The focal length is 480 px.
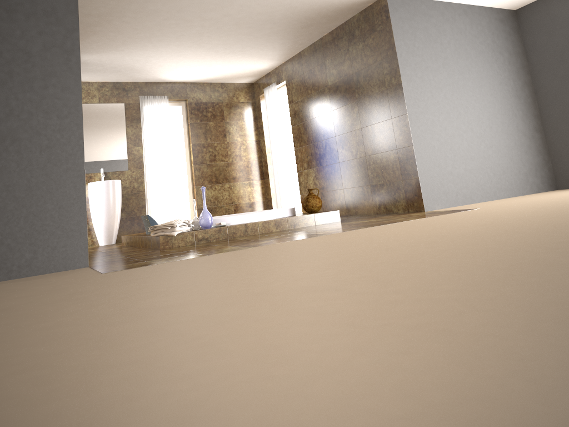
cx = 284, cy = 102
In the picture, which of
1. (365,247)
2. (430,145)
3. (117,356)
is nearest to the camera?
(117,356)

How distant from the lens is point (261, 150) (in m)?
8.62

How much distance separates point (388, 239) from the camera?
281 cm

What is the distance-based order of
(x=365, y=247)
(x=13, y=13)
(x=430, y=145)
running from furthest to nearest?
(x=430, y=145) → (x=13, y=13) → (x=365, y=247)

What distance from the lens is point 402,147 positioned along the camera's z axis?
541 centimetres

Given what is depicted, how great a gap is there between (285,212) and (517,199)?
2.54m

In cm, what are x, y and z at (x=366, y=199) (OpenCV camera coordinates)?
(102, 121, 599)

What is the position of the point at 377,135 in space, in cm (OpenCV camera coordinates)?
(112, 40, 579)

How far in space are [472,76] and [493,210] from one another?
2.36m

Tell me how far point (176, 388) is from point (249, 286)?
982 millimetres

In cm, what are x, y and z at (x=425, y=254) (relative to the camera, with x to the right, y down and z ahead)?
(59, 64, 202)

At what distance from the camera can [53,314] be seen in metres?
1.71

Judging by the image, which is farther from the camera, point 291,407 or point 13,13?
point 13,13

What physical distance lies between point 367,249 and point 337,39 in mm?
4391

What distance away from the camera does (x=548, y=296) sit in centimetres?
111

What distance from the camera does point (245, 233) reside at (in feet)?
15.7

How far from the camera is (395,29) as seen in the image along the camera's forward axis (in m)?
5.55

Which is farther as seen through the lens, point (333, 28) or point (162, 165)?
point (162, 165)

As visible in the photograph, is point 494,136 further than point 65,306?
Yes

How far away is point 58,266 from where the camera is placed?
3.43m

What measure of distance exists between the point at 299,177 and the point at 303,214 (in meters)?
1.98

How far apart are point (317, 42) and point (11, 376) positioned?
6197 mm

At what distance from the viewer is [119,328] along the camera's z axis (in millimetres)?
1346
